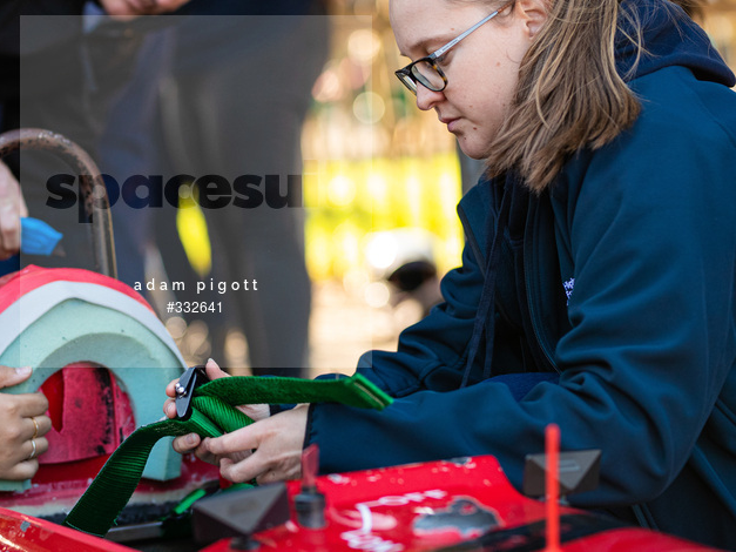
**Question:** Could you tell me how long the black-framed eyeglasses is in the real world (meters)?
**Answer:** 0.14 m

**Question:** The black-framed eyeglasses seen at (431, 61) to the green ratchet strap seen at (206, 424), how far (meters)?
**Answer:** 0.44 m

